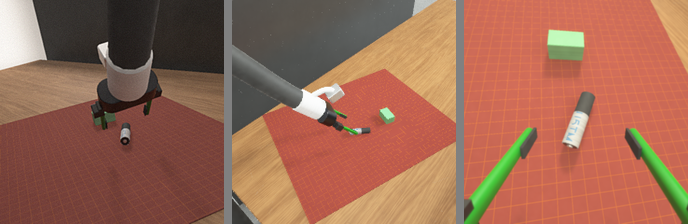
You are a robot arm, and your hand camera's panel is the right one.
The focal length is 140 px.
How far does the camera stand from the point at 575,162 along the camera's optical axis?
0.506 feet

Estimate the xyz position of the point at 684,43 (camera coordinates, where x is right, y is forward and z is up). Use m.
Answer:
(0.193, 0.249, 0.122)

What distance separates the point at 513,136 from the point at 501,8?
224 mm

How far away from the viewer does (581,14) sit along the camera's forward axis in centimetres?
25.7

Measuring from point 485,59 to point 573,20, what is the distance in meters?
0.153

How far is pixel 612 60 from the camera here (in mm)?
217

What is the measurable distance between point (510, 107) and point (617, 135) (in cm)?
13.1

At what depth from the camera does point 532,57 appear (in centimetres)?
20.9

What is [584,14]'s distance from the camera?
25.8cm

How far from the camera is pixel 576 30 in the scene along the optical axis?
0.784ft

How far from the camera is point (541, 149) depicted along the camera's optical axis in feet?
0.516

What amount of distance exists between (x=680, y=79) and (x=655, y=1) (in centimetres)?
20.1

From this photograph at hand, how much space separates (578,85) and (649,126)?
0.344 feet

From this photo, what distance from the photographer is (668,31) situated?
0.851 feet

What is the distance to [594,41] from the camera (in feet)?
0.758

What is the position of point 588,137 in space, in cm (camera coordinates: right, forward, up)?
(1.4, 16.6, -2.9)

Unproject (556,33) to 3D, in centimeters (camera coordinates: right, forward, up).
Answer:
(-2.6, 19.6, 10.5)

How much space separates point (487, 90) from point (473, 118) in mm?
37
